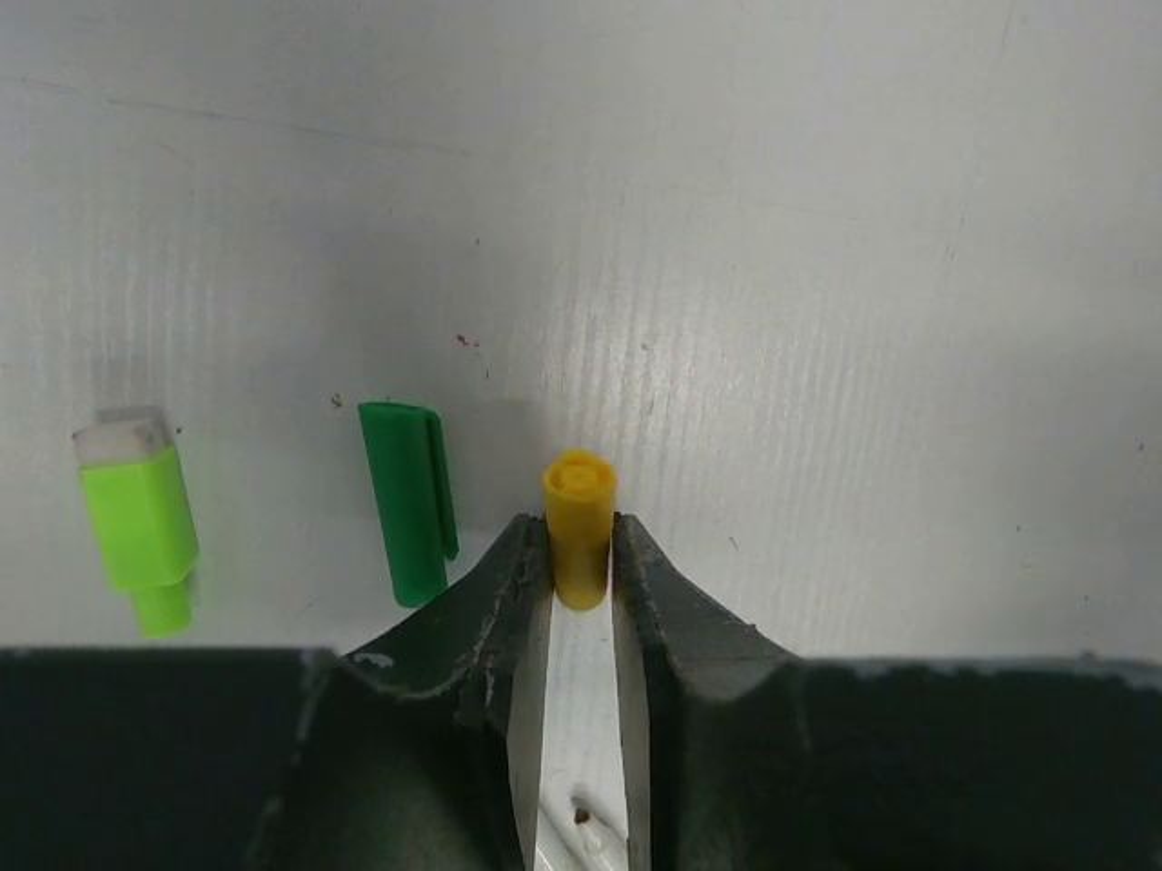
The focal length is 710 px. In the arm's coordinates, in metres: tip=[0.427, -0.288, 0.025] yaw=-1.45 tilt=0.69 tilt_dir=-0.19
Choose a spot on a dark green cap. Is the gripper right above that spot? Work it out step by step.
Dark green cap: pixel (402, 434)
Going straight down, the gripper lands at: (582, 528)
Gap right in the image ≈ -0.036 m
Gap up in the image ≈ 0.022 m
Image right, in the arm's axes = (cos(yaw), sin(yaw)) = (cos(-1.45), sin(-1.45)) = (0.121, -0.993)
Image up, in the arm's axes = (-sin(yaw), cos(yaw)) = (0.993, 0.121)
Move = gap right · image right + gap up · image up = -0.036 · (0.121, -0.993) + 0.022 · (0.993, 0.121) = (0.017, 0.038) m
New position = tip + move = (0.427, -0.288) + (0.017, 0.038) = (0.444, -0.250) m
Length of the move = √(0.017² + 0.038²) = 0.042 m
Lined up (within 0.02 m)? 0.042 ≥ 0.02, so no
